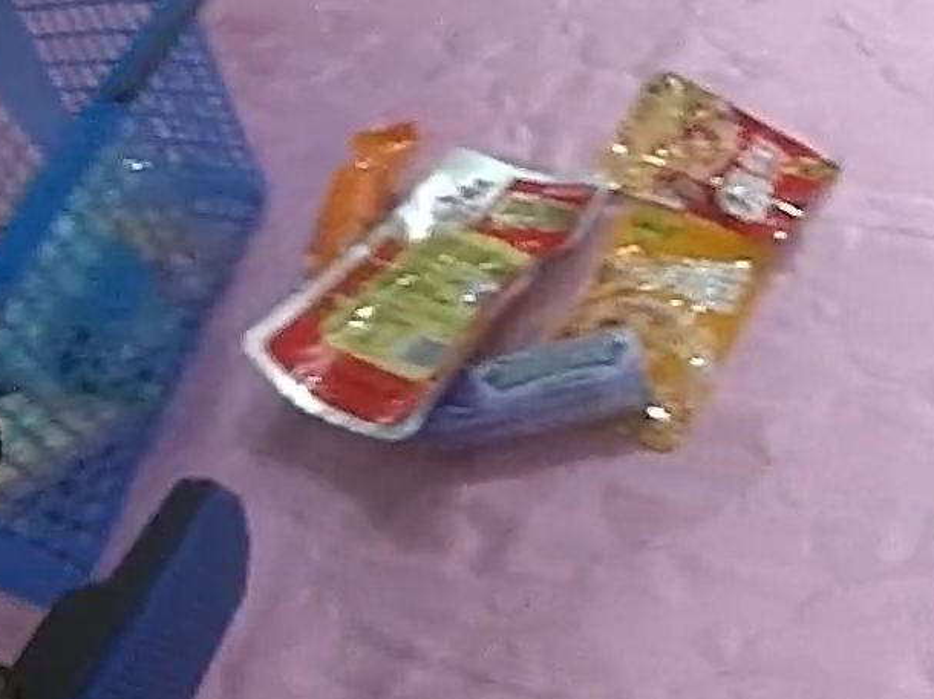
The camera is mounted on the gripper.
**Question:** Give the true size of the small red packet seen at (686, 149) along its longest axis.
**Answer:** 8.3 cm

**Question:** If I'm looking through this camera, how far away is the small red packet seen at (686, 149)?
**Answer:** 36.3 cm

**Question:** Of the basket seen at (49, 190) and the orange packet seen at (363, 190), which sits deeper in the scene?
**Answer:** the orange packet

